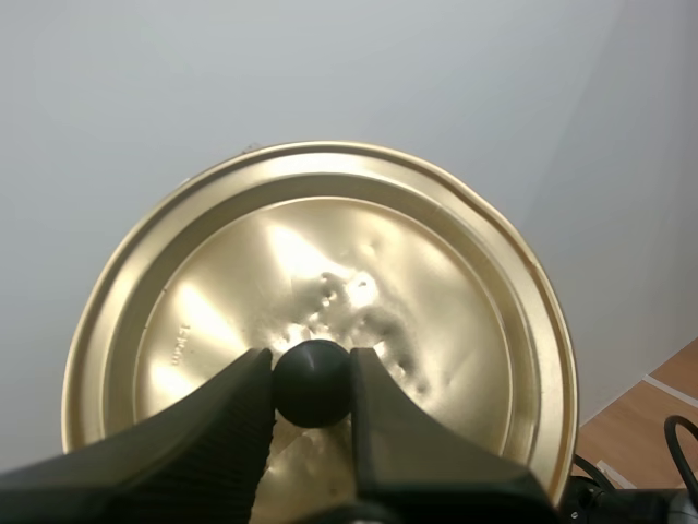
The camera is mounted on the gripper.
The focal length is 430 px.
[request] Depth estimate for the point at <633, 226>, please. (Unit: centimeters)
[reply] 59.0 centimeters.
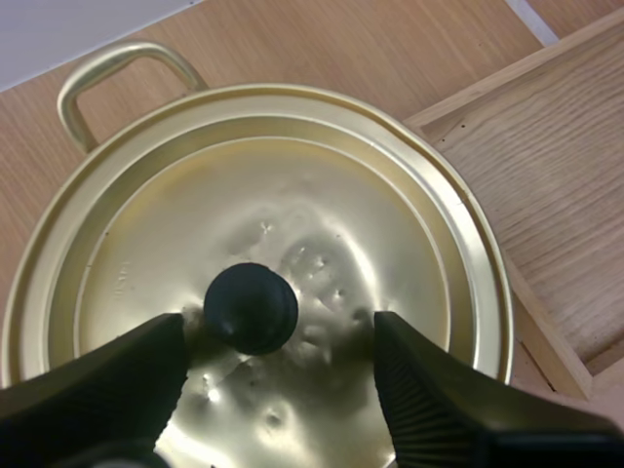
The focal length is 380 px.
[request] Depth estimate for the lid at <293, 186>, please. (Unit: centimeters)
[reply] 14.2 centimeters.
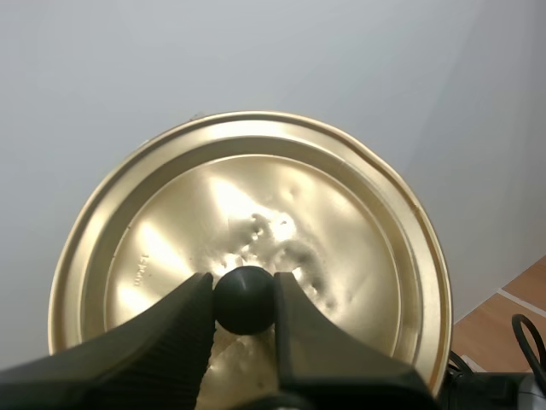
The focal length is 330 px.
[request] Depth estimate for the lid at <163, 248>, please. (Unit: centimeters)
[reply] 15.3 centimeters.
